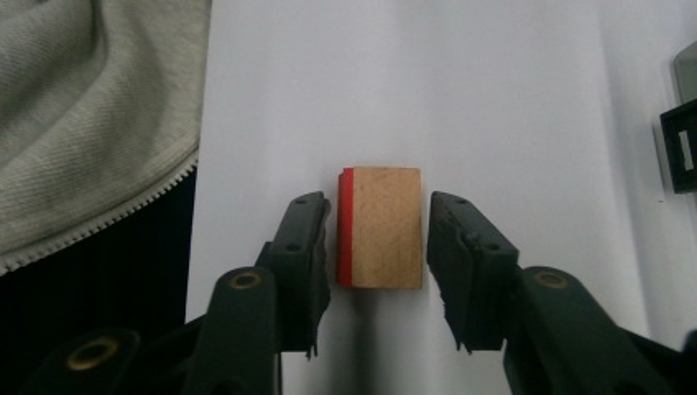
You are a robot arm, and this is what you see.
> Less than 98 millimetres between the lens and the surface at 244,300? (yes/no)
yes
> Point to the wooden block.
378,227
